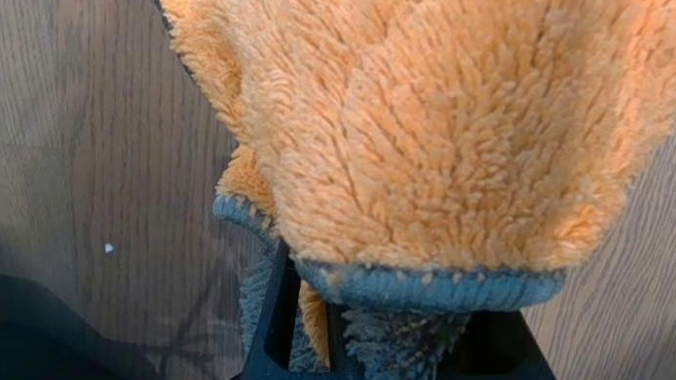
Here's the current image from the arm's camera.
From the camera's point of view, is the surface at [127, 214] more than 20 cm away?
yes
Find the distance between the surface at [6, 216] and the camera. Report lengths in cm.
I'd say 48.2 cm.
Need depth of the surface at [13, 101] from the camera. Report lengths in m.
0.442 m.
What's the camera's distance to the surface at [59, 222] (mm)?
I'd estimate 481 mm.
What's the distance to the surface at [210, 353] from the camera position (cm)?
52.3 cm.
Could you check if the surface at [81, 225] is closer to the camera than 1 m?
yes
